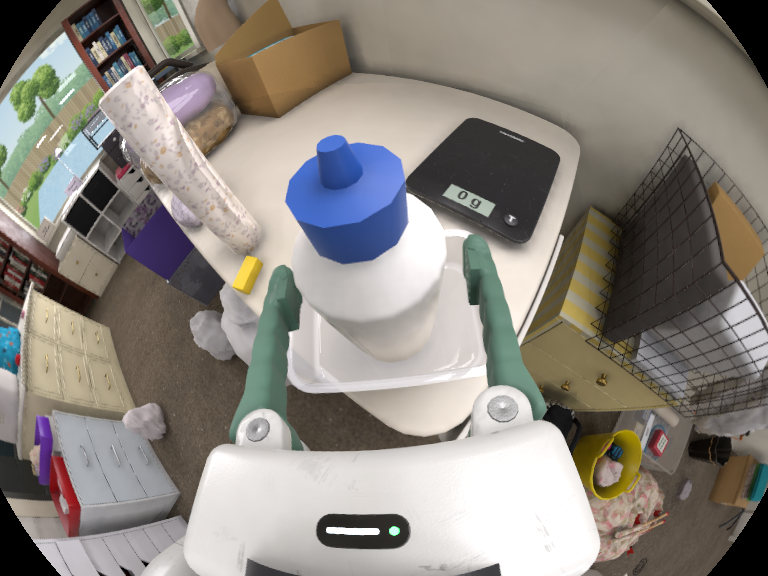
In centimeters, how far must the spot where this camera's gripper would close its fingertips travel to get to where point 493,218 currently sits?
17.3

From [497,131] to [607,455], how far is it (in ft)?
3.582

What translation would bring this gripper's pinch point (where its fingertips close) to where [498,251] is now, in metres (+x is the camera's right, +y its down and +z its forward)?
(0.134, -0.029, 0.098)

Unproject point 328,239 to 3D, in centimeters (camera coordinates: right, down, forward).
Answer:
(-1.8, -1.6, 8.4)

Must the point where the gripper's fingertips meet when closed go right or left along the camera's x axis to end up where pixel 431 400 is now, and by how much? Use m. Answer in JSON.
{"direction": "right", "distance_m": 0.048}

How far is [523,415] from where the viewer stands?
0.198 feet

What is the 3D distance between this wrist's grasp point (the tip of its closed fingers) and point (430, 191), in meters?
0.171

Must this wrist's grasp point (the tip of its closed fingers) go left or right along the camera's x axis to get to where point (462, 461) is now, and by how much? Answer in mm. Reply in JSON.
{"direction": "right", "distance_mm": 21}

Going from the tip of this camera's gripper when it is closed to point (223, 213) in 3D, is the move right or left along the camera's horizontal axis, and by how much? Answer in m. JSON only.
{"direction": "left", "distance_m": 0.178}

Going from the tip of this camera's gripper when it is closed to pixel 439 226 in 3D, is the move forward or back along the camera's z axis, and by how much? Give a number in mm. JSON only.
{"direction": "back", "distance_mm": 54}

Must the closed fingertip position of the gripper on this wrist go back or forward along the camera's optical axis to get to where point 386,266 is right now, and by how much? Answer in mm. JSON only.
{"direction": "back", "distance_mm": 73}

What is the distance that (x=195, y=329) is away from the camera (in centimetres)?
84.6

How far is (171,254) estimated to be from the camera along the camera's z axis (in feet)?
2.827

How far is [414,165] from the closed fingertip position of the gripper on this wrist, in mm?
239

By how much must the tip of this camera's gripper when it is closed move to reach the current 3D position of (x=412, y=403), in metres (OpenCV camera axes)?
(0.030, 0.119, 0.048)

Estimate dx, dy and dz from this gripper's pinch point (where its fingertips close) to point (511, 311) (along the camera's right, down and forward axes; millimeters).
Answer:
(135, 37, 70)

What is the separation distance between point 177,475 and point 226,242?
4.803 feet

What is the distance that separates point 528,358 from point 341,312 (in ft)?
2.254

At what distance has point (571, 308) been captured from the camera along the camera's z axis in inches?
15.27

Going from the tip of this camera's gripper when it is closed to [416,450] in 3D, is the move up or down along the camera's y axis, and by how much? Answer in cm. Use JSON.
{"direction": "down", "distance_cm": 5.0}
